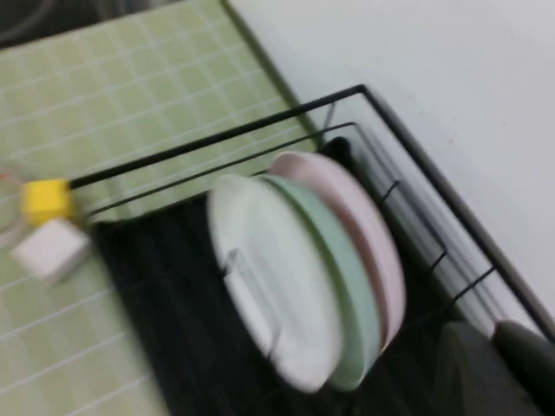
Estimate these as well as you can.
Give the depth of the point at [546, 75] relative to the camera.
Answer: About 36.0 centimetres
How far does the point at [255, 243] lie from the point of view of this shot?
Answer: About 45.0 centimetres
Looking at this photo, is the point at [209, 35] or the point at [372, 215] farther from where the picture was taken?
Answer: The point at [209, 35]
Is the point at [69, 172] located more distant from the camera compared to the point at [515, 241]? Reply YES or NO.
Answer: YES
